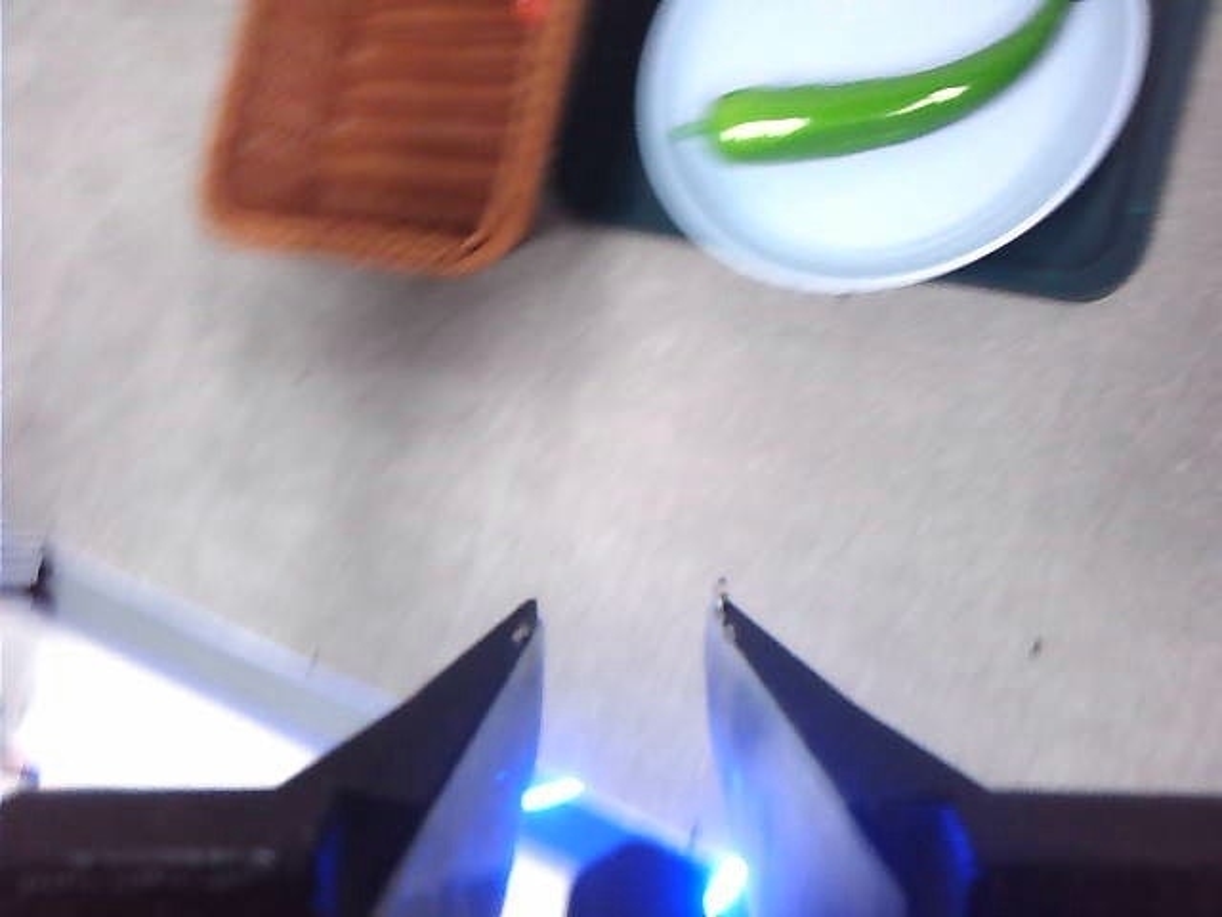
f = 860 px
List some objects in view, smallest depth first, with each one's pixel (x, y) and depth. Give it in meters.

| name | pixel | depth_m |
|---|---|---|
| dark green tray | [1098, 237] | 0.346 |
| white plate | [932, 205] | 0.369 |
| green chili pepper | [747, 125] | 0.371 |
| brown basket | [398, 134] | 0.474 |

